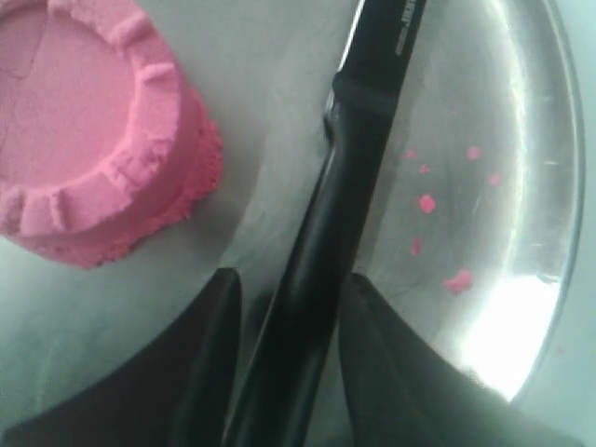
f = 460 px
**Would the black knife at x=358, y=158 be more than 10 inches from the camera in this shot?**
no

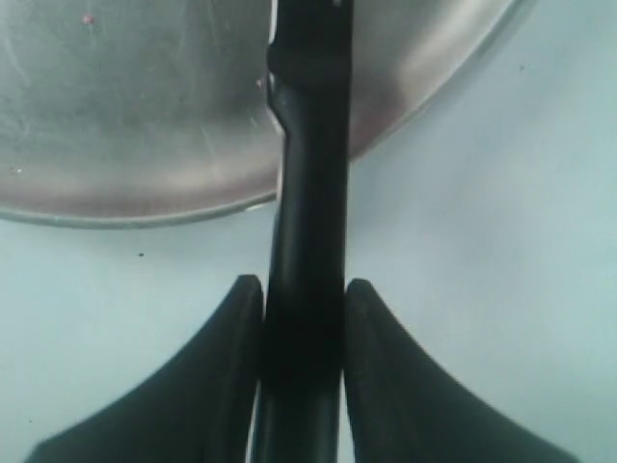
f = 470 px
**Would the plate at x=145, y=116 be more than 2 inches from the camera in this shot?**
yes

